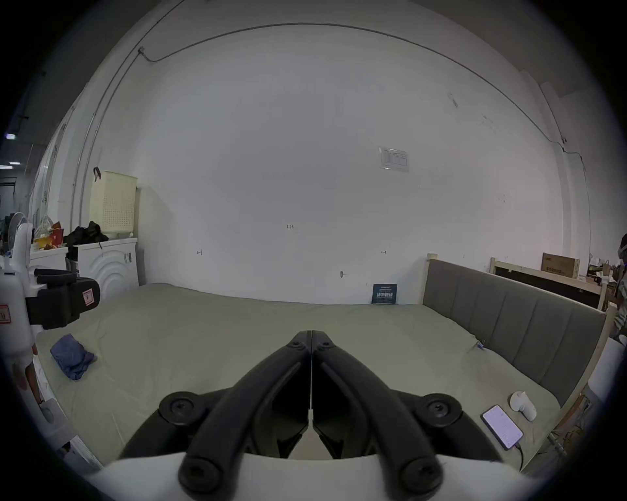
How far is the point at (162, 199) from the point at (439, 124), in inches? About 89.8 inches, straight-line.
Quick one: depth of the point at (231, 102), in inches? Around 39.9 inches.
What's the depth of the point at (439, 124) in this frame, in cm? Somewhere near 104.4 centimeters.
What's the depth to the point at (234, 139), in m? It's 1.056 meters away.
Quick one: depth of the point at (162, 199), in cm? The camera is 108.5 centimeters from the point at (162, 199).
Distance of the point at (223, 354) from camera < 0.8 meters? yes
